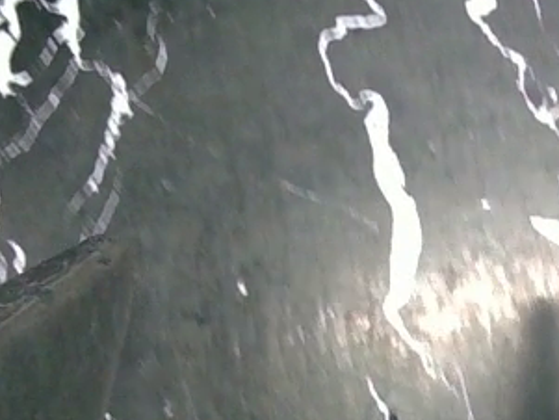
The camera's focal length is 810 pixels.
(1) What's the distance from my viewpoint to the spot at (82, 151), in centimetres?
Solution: Approx. 18.4cm
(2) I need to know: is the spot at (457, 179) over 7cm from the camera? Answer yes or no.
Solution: Yes
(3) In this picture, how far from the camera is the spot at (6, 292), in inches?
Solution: Approx. 4.7in
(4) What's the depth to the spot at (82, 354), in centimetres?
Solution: Approx. 13.3cm
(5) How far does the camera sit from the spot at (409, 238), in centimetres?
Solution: Approx. 17.3cm
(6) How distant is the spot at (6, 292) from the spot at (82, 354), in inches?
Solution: Approx. 0.7in
